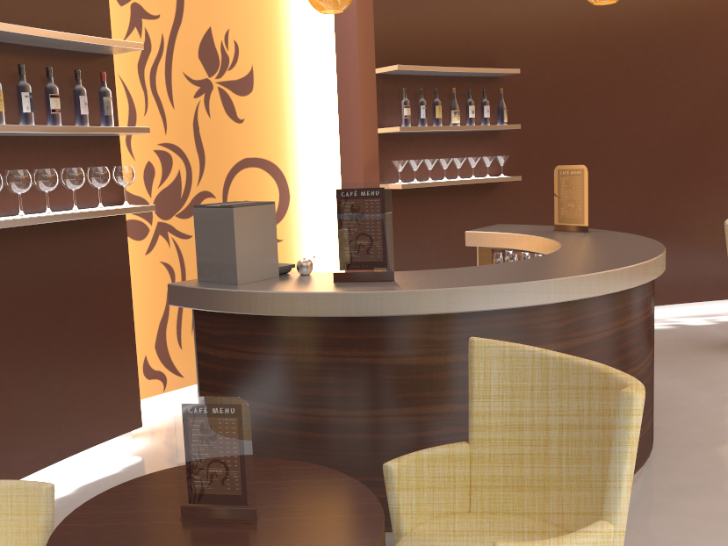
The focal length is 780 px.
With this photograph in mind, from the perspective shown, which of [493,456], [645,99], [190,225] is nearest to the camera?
[493,456]

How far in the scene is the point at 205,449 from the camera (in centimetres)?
205

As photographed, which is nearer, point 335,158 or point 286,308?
point 286,308

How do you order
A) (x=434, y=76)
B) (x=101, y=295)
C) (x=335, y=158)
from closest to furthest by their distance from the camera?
(x=101, y=295)
(x=434, y=76)
(x=335, y=158)

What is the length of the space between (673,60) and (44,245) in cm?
582

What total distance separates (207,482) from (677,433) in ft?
10.7

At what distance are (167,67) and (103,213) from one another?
185 cm

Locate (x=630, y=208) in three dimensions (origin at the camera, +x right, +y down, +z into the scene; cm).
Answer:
(246, -60, 727)

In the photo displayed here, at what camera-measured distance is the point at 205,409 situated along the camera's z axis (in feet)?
6.67

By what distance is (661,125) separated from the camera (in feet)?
23.8

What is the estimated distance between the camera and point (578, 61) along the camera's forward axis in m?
6.89

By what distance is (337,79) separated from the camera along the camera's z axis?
23.5ft

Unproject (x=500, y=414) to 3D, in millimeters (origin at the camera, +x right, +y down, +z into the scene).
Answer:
(437, 456, 2531)

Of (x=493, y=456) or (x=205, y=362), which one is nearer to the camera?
(x=493, y=456)

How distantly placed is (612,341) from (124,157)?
11.1ft

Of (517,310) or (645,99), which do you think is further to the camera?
(645,99)

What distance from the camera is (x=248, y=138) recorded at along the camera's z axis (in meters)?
5.96

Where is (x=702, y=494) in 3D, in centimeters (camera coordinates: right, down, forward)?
(156, 103, 368)

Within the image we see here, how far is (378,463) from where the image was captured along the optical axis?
318 centimetres

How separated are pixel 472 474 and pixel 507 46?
15.8 ft

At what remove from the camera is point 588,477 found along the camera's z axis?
7.61 ft

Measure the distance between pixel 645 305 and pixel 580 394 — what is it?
1.52 m

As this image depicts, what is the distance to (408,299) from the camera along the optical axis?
3.02 meters
